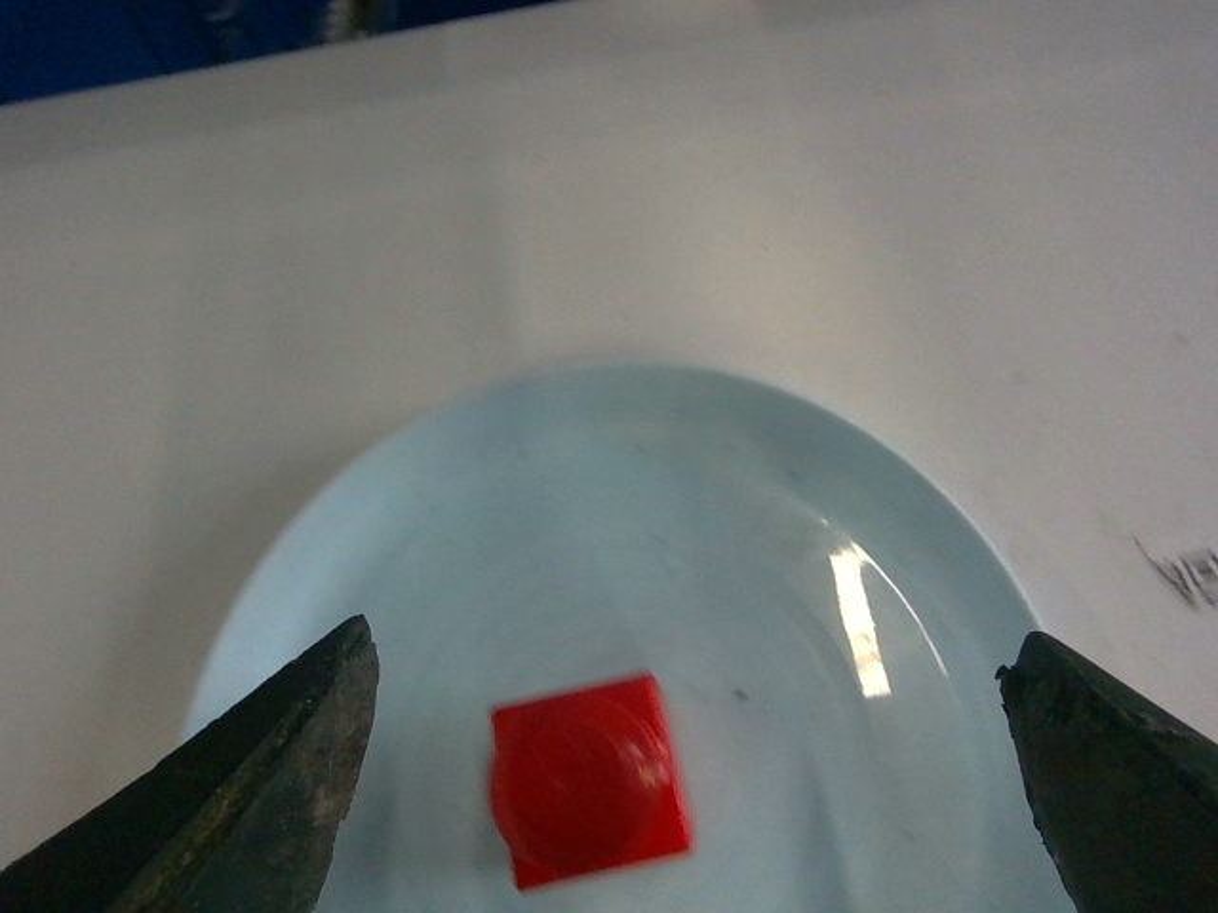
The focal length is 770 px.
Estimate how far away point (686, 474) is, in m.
0.192
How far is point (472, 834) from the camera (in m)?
0.166
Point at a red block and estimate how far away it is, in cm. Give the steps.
Position in the image: (585, 777)
Opposite edges: (489, 805), (676, 760)
Span in the image = √((676 - 489)² + (805 - 760)²) = 192 px
Actual span ≈ 3.1 cm
Distance = focal length × actual span / span in the image = 770 × 3.1 / 192 = 12.4 cm
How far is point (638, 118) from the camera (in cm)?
24.6
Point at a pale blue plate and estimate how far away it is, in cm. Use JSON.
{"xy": [762, 514], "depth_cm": 18.6}
